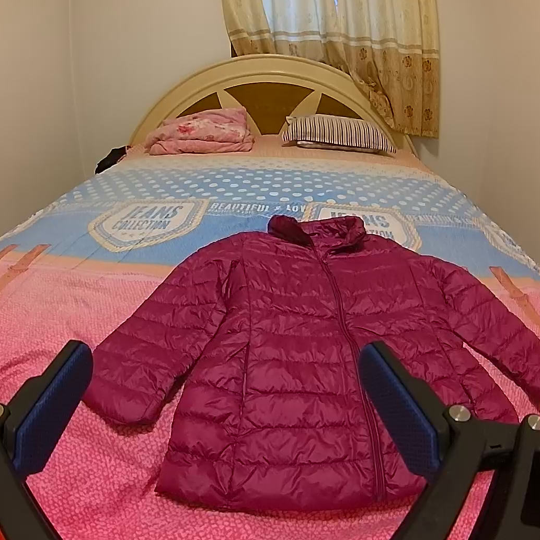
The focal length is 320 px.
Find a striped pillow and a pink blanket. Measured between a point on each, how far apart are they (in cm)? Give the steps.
Striped pillow: pixel (321, 131), depth: about 160.9 cm
Pink blanket: pixel (214, 131), depth: about 160.7 cm
Difference in the image plane: about 58.1 cm
Depth difference = 160.9 - 160.7 = 0.2 cm
Total distance = sqrt(difference in the image plane^2 + depth difference^2) = sqrt(58.1^2 + 0.2^2) = 58.1 cm
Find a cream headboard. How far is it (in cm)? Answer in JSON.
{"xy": [274, 86], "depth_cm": 180.1}
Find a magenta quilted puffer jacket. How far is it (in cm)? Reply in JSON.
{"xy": [263, 320], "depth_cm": 43.9}
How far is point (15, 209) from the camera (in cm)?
168.8
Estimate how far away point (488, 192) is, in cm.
164.7
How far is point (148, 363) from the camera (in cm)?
39.3
